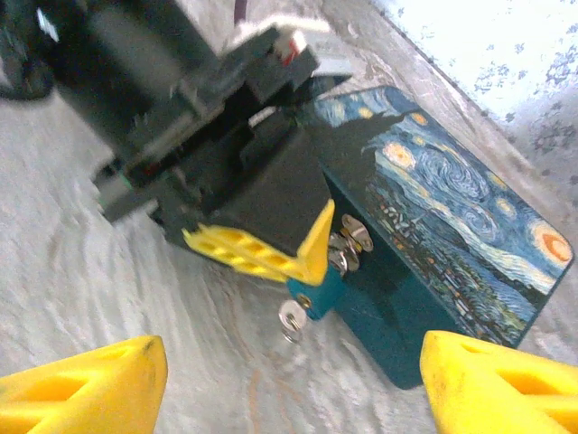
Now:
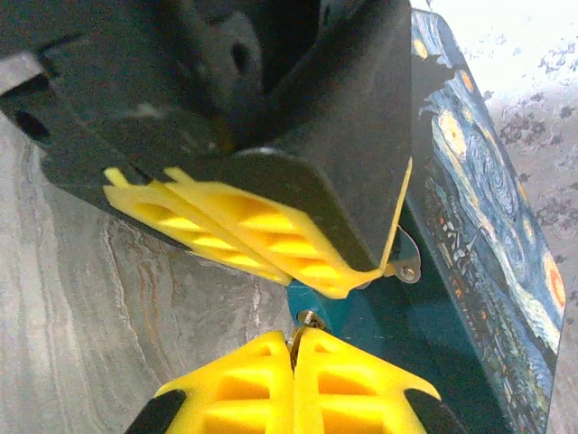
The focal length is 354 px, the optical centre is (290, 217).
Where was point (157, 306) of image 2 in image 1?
[235, 314]
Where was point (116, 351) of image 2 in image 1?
[215, 338]
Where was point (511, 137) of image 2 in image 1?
[547, 147]
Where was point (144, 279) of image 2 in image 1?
[225, 298]
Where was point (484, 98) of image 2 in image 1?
[507, 120]
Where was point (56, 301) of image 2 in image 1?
[181, 312]
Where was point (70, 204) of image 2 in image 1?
[182, 262]
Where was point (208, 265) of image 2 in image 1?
[263, 287]
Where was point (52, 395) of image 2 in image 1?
[185, 360]
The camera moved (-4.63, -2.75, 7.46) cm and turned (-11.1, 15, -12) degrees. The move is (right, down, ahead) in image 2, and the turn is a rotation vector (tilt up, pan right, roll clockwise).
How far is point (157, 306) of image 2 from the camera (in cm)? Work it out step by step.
Same point in image 1: (235, 314)
Lens distortion: small
With the camera's turn undone = (235, 314) rotated by (11.1, -15, 12) degrees = (124, 224)
Parallax in y = 224 − 306 = -82 px
Pixels from centre = 224 − 217 = 7 px
Depth = (focal length × move down − pixels from centre × move ahead) ÷ parallax = (354 × (-2.75) − 7 × 7.46) ÷ (-82) = (-973.5 − 52.22) ÷ (-82) = -1025.72 ÷ (-82) = 12.5 cm
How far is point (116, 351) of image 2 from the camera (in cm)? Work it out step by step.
Same point in image 1: (215, 338)
Lens distortion: small
With the camera's turn undone = (215, 338) rotated by (11.1, -15, 12) degrees = (97, 245)
Parallax in y = 245 − 351 = -106 px
Pixels from centre = 245 − 217 = 28 px
Depth = (focal length × move down − pixels from centre × move ahead) ÷ parallax = (354 × (-2.75) − 28 × 7.46) ÷ (-106) = (-973.5 − 208.88) ÷ (-106) = -1182.38 ÷ (-106) = 11.2 cm
